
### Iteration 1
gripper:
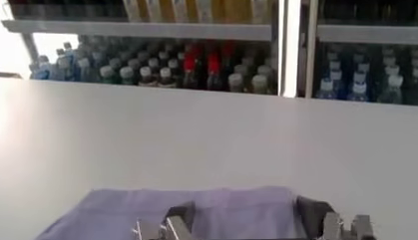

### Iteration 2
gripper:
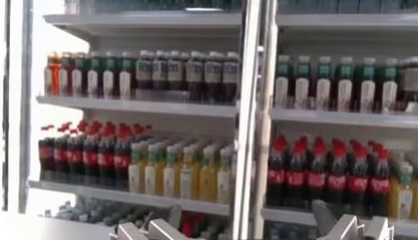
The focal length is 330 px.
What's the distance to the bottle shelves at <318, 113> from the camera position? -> Maybe 43.7 inches.
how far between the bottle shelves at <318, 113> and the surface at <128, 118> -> Roughly 38.0 inches in a straight line.
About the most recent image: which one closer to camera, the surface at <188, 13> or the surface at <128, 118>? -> Should be the surface at <188, 13>.
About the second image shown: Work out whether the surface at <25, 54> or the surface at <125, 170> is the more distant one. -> That's the surface at <25, 54>.
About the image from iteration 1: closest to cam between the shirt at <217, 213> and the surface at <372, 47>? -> The nearer one is the shirt at <217, 213>.
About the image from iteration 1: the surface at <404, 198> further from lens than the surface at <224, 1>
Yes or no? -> no
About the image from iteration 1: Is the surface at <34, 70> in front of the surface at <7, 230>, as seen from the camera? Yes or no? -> no
